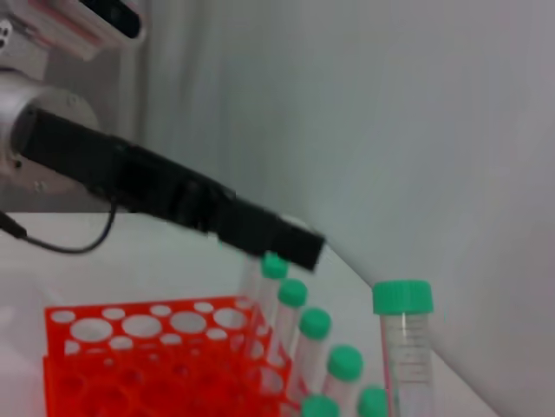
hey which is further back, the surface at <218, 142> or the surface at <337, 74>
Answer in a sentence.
The surface at <218, 142>, it's more distant.
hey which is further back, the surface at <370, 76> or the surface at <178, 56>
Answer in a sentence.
The surface at <178, 56>, it's more distant.
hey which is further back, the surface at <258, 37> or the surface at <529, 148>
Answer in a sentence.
The surface at <258, 37>, it's more distant.
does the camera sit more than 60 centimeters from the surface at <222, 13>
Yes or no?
yes
